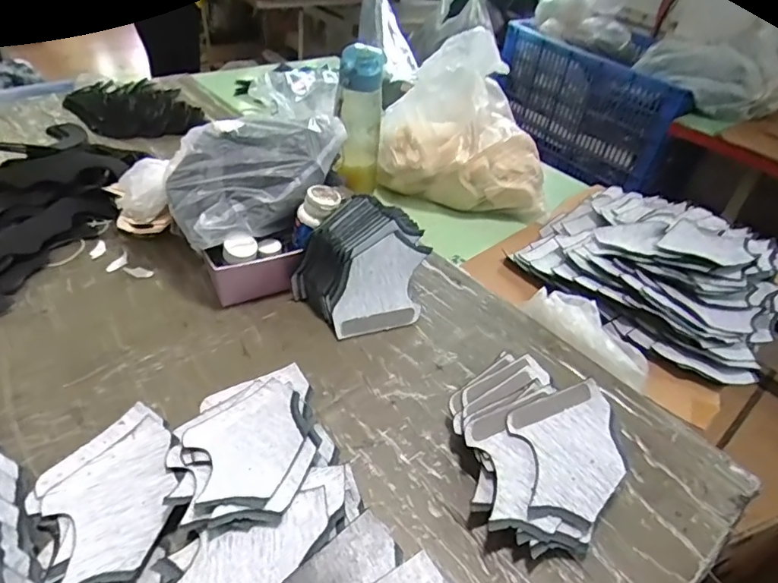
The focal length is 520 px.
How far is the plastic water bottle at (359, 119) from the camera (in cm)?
80.9
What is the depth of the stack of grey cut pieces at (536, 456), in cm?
48.8
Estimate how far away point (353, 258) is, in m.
0.556
